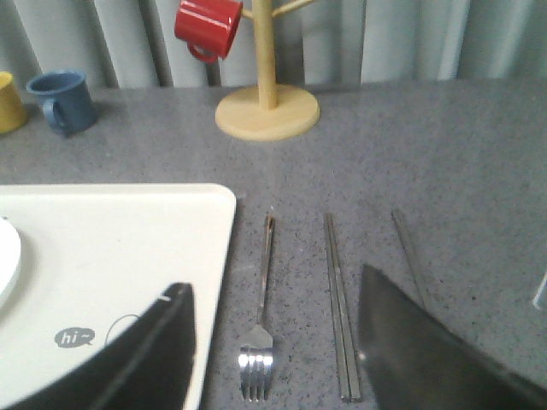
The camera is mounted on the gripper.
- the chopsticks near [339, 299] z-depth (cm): 35
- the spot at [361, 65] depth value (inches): 26
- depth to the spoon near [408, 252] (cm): 39
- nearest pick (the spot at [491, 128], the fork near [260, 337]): fork near [260, 337]
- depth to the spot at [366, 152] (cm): 51
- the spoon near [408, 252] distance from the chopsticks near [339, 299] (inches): 3
